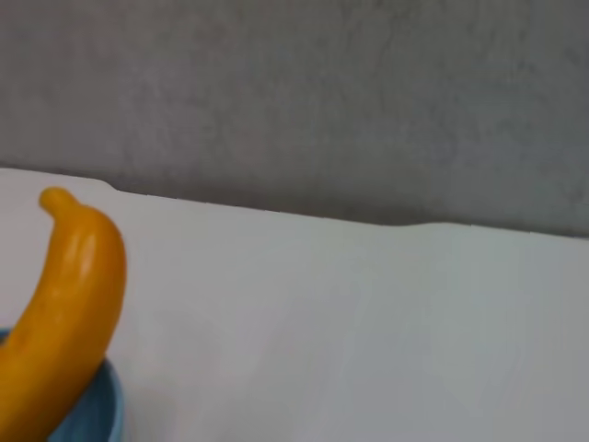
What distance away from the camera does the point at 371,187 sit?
0.555 m

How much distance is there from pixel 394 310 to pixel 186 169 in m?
0.325

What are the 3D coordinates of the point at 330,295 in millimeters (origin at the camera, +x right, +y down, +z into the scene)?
(23, 57, 433)

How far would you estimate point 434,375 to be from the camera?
346 millimetres

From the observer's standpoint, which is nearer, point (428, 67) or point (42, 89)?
point (428, 67)

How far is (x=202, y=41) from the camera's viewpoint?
54.9 centimetres

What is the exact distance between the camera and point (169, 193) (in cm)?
66.1

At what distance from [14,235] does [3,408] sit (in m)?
0.367

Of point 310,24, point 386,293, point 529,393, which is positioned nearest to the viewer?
point 529,393

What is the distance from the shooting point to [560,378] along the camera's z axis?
342 mm

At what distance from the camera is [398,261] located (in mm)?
478

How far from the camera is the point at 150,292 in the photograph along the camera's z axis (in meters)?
0.443

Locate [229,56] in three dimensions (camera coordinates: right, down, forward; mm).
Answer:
(-69, -162, 546)

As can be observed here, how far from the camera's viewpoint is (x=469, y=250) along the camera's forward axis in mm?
492

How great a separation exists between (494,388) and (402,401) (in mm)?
58

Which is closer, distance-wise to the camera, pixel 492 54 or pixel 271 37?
pixel 492 54

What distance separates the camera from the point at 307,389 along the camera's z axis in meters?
0.336

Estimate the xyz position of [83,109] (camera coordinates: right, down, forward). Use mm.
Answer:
(-251, -131, 650)

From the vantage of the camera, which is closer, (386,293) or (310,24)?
(386,293)

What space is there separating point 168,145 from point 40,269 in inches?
8.24

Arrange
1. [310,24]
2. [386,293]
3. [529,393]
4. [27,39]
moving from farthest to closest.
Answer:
[27,39] → [310,24] → [386,293] → [529,393]

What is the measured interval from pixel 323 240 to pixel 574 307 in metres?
0.213
